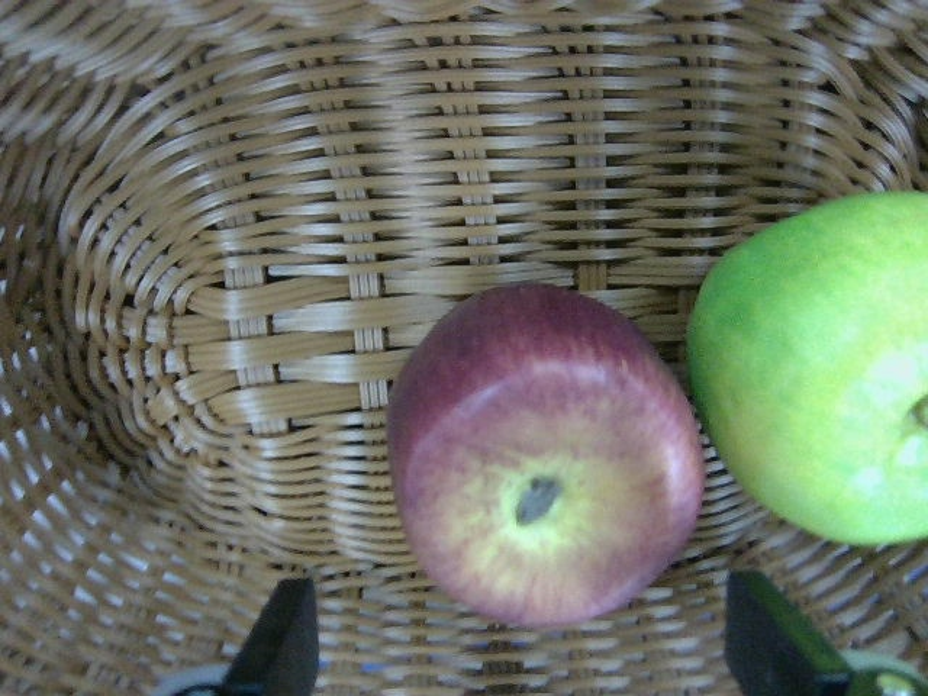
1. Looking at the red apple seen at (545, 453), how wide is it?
About 2.6 inches.
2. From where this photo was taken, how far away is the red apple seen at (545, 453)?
Depth: 5.5 inches.
